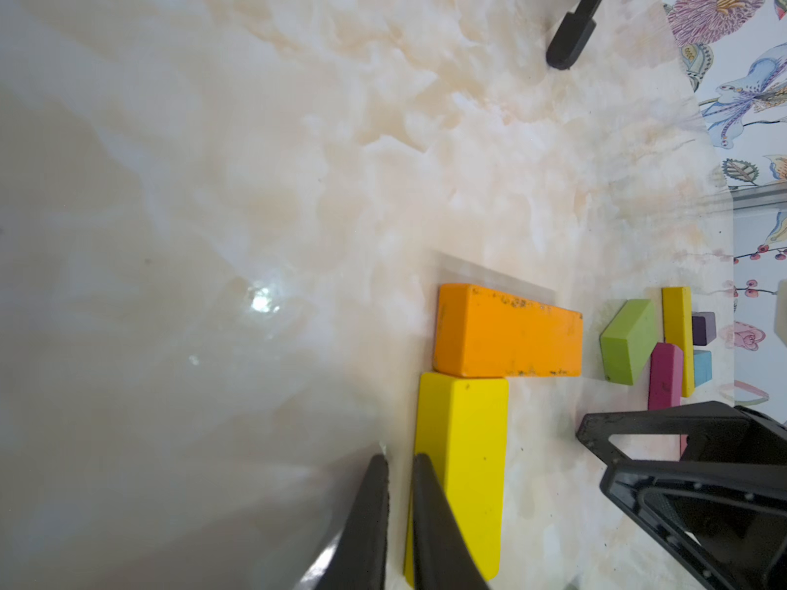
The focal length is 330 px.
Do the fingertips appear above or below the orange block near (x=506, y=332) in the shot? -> Below
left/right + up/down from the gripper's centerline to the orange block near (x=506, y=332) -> Right: 3.7 centimeters / up: 2.2 centimeters
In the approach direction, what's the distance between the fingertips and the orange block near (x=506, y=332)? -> 3.6 centimeters
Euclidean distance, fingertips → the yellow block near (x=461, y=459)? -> 1.8 centimeters
